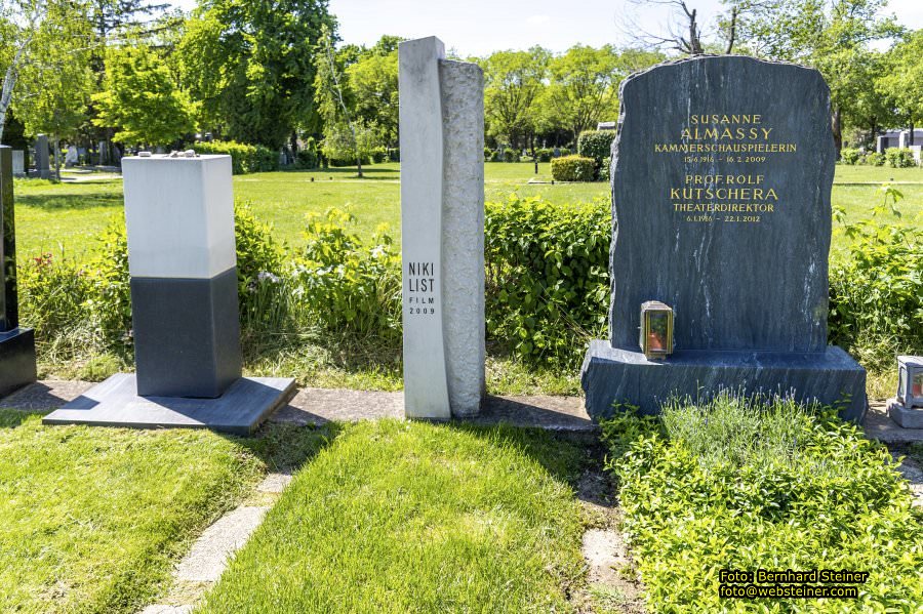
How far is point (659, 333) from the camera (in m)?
4.80
